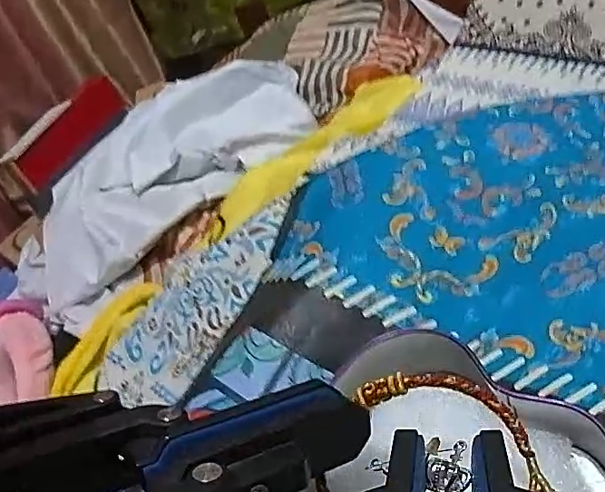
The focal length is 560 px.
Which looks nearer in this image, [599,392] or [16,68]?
[599,392]

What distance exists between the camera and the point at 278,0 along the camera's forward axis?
1.528m

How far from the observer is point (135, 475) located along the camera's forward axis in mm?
135

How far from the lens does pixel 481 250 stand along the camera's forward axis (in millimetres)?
241

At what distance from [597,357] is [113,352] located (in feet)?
0.959

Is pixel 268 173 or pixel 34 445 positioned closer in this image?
pixel 34 445

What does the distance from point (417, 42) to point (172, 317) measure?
2.435 feet

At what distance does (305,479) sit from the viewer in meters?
0.128

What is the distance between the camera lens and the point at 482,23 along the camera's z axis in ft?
1.661

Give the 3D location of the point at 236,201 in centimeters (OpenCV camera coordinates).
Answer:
(-5.5, -3.7, 45.6)

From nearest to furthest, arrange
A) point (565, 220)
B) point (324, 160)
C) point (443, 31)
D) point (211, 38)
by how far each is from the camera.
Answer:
point (565, 220) → point (324, 160) → point (443, 31) → point (211, 38)

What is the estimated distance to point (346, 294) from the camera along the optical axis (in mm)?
240

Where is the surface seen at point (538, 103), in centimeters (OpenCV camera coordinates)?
(13.3, -8.7, 30.0)

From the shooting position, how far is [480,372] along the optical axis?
0.553ft

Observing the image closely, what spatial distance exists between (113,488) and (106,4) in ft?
5.871

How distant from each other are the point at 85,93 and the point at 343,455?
3.774 ft

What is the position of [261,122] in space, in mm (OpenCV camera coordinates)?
(-64, -181, 813)

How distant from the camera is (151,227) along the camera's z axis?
2.195 feet

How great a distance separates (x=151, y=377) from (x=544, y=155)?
252 millimetres

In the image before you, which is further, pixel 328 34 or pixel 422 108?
pixel 328 34

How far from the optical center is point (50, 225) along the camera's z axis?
0.790 metres

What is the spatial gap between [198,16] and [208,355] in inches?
57.06

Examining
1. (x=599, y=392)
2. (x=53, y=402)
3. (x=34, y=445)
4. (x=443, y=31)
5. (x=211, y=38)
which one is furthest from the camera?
(x=211, y=38)
